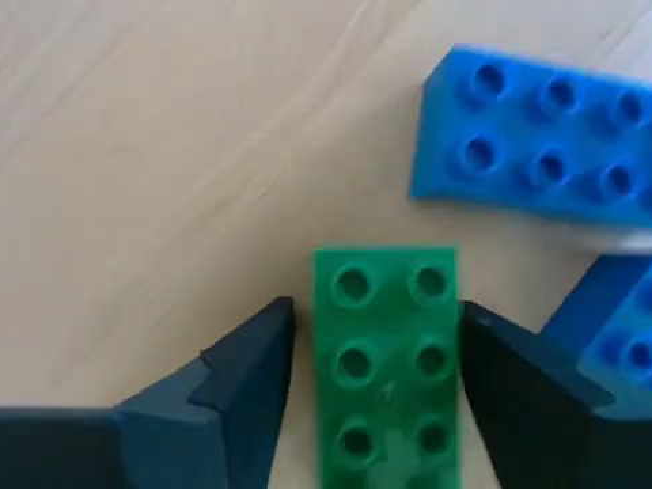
Operator: Depth reading at the point at (83, 303)? Don't use digits.
Robot: twelve centimetres
Operator: Camera distance of the point at (340, 295)? Don't use digits.
Robot: nine centimetres
Operator: How far into the scene is the point at (152, 184), counting from the camera? Don't use digits.
Robot: twelve centimetres
